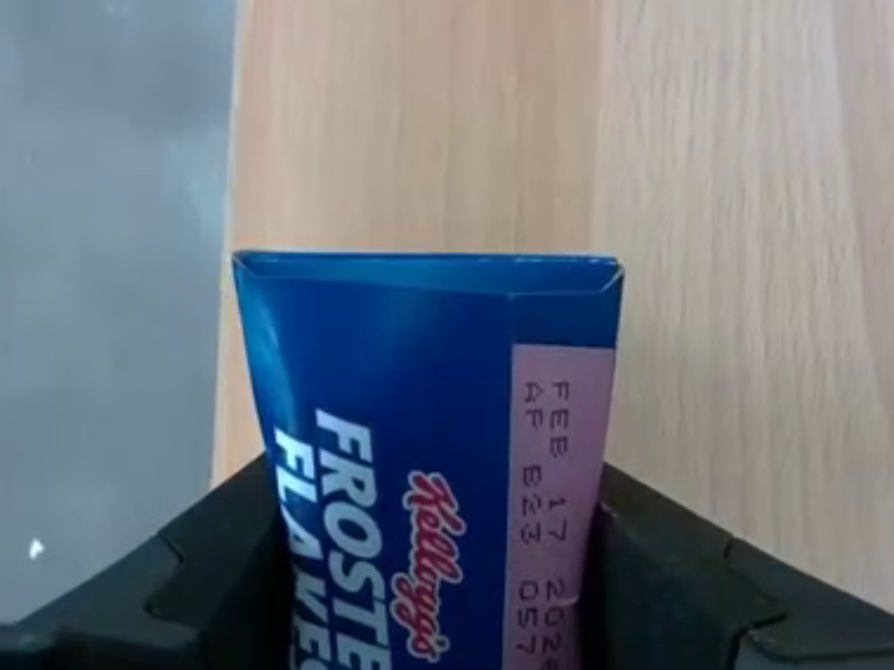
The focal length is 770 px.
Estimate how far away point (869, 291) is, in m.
0.166
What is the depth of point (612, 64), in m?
0.186
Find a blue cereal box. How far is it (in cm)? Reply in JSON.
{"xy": [432, 357], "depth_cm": 7.1}
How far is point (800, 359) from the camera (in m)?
0.171
